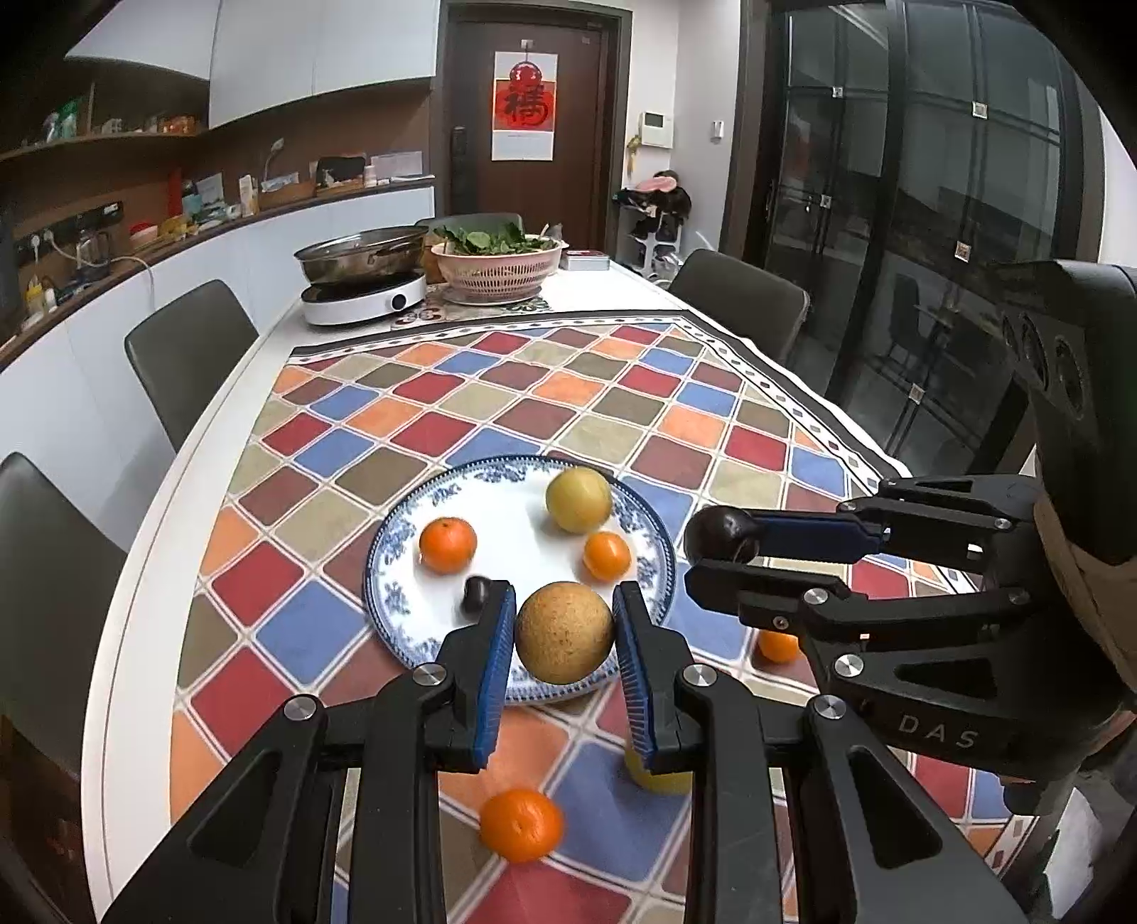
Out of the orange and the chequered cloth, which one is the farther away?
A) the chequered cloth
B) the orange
A)
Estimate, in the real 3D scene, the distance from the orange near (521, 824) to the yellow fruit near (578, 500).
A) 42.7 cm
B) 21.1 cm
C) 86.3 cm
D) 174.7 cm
B)
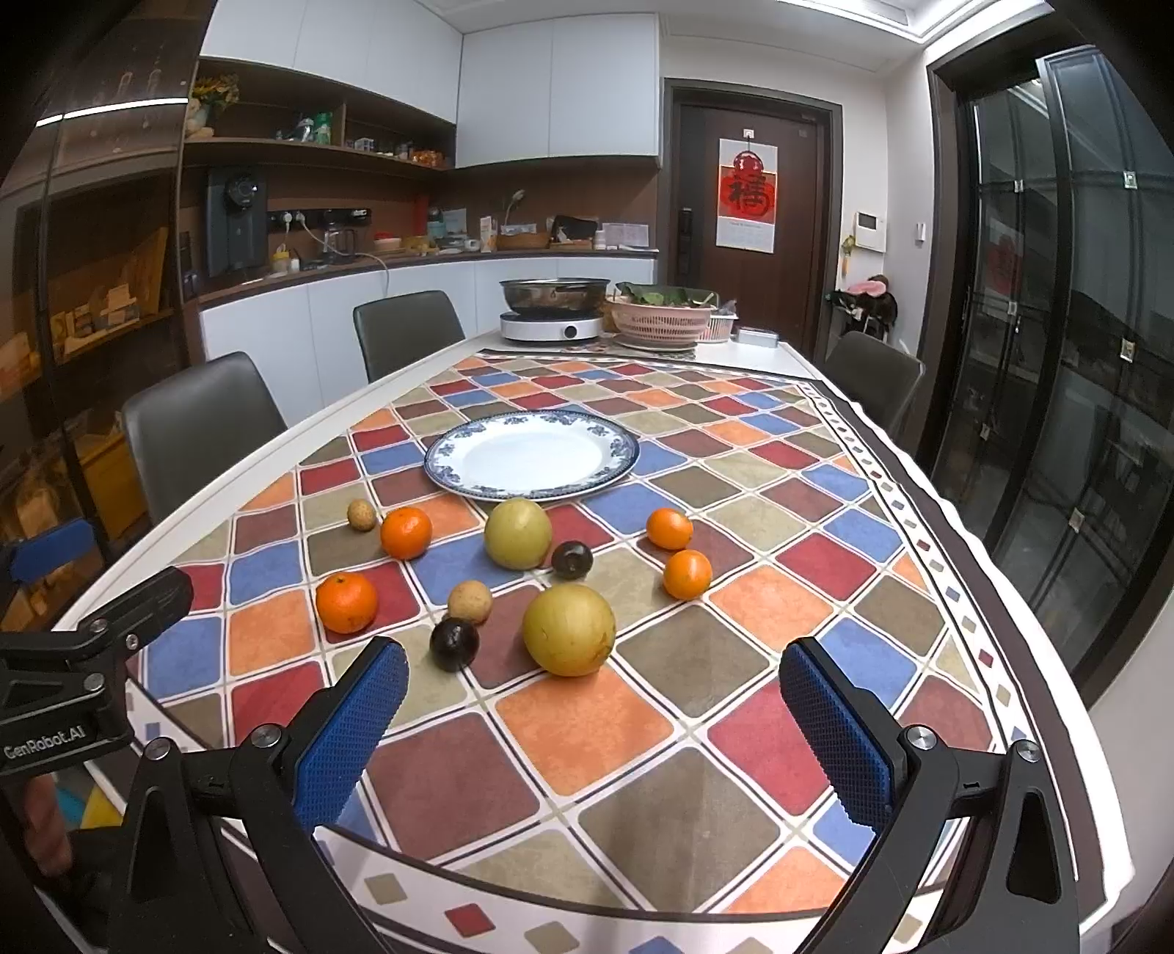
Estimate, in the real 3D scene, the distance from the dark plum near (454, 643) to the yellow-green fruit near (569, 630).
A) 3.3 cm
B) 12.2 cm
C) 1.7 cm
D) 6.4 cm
D)
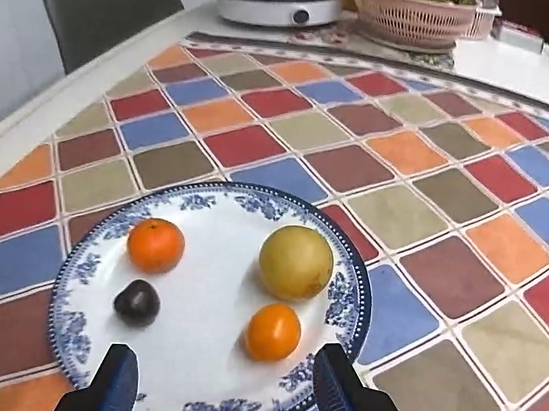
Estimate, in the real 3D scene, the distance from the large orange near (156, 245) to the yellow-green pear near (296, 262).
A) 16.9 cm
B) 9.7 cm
B)
